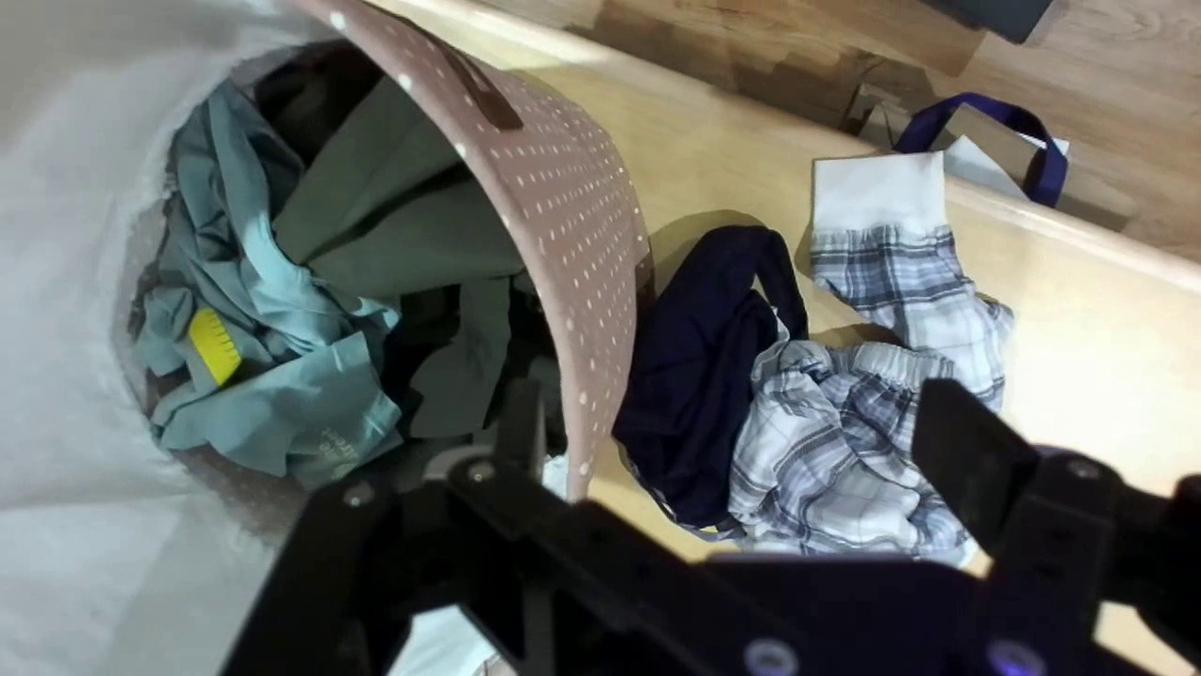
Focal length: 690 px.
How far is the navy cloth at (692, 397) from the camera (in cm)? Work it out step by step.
Actual span ≈ 27.4 cm
Edges: (651, 495), (765, 228)
Span in pixels = √((765 − 651)² + (495 − 228)²) = 290 px
Depth = focal length × actual span / span in pixels = 690 × 27.4 / 290 = 65.2 cm
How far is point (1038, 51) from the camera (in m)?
1.030
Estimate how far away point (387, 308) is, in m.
0.465
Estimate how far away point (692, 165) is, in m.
0.671
